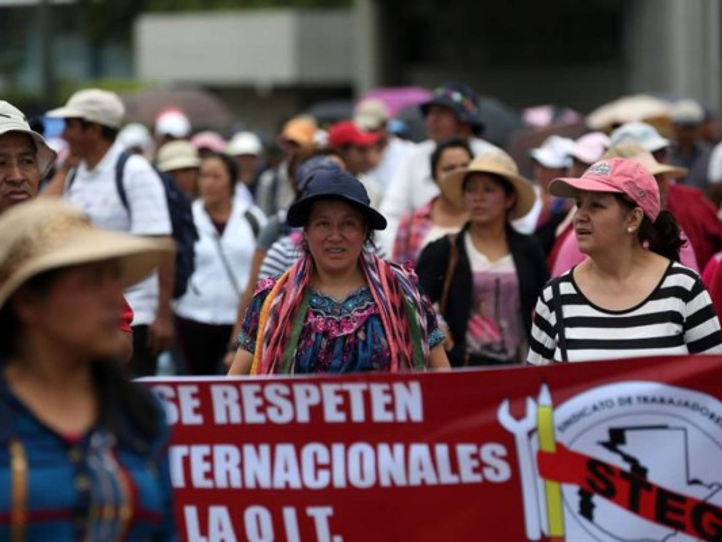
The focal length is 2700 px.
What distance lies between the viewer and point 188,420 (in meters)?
9.04

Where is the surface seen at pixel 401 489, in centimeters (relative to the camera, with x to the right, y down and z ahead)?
(13, 71, 878)

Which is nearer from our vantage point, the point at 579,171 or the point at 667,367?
the point at 667,367

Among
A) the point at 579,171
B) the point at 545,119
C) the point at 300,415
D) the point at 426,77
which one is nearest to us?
the point at 300,415

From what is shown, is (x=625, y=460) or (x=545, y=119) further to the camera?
(x=545, y=119)

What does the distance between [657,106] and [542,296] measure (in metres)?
18.3

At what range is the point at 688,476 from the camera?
887 cm

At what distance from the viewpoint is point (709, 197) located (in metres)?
22.6

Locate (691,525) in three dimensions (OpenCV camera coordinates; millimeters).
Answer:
(1076, 827, 8781)

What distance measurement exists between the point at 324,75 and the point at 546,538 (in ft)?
199

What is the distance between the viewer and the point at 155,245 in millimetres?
6186

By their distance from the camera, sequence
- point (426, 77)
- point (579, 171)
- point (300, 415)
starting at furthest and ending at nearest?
point (426, 77) > point (579, 171) > point (300, 415)

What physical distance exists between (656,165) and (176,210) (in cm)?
303

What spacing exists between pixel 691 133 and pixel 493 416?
18114mm

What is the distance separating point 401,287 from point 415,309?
0.33ft

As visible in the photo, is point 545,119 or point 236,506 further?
point 545,119

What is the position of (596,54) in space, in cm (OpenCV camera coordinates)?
(524, -480, 5993)

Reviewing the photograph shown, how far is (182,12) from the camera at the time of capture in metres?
78.2

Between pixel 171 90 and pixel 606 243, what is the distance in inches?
1149

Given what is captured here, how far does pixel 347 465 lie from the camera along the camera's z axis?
878cm

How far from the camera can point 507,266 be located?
13730 millimetres

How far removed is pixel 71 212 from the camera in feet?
20.3

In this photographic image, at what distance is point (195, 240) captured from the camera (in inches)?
620
